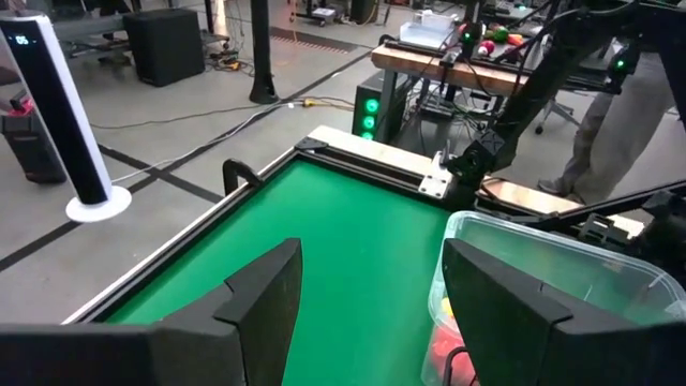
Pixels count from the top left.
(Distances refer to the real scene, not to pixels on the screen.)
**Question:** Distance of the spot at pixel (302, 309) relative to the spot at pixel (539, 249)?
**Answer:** 1 ft

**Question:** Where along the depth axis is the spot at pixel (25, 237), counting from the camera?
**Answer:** 5 ft

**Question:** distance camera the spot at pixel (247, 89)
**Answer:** 11 ft

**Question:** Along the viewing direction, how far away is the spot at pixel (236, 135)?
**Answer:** 9 ft

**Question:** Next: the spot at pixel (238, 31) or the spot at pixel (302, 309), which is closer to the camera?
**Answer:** the spot at pixel (302, 309)

